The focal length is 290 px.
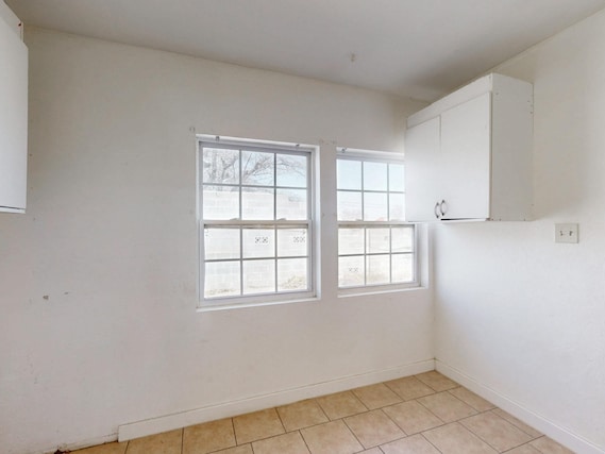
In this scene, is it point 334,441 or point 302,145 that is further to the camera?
point 302,145

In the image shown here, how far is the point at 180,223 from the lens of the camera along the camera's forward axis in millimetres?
1968

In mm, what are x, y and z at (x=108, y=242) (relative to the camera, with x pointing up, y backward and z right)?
(-100, -1820, -1223)

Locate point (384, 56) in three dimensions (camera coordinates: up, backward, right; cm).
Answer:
(120, -207, 58)

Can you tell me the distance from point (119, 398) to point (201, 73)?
2.21 metres

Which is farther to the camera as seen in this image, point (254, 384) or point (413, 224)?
point (413, 224)

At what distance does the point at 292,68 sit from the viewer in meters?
2.18

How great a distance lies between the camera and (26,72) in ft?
4.76

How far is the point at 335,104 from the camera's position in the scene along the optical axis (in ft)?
7.88

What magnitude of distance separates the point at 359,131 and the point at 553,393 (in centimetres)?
226

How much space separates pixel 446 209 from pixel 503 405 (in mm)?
1489

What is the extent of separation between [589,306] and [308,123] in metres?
2.13

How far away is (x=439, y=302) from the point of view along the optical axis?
2.72m

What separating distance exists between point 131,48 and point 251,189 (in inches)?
46.8

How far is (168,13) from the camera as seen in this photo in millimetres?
1611

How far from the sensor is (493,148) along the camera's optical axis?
6.10 feet

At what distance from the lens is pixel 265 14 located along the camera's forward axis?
5.38 feet

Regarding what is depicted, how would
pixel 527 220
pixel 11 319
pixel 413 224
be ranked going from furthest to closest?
pixel 413 224
pixel 527 220
pixel 11 319

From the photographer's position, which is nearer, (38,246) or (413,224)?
(38,246)

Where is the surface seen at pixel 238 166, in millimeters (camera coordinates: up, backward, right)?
(463, -2216, -489)

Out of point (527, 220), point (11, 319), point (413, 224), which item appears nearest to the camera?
point (11, 319)

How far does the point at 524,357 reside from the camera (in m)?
2.04

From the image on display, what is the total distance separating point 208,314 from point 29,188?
1306mm
